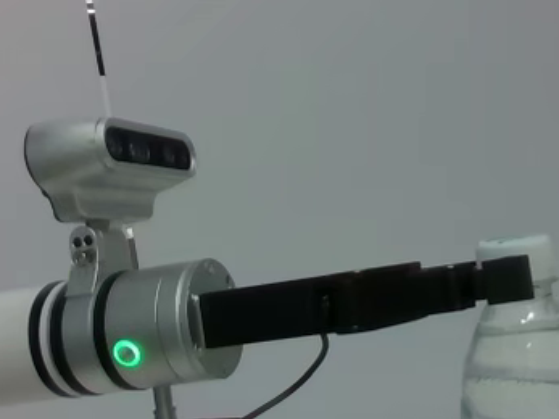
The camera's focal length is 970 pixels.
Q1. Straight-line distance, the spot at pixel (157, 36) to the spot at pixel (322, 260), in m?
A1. 0.224 m

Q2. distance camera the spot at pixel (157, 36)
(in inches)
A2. 31.0 in

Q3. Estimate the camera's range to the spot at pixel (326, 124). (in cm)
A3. 81.1 cm

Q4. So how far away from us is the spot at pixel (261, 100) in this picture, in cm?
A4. 80.2 cm

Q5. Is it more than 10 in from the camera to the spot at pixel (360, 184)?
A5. Yes

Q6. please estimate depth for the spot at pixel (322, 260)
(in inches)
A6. 32.1 in

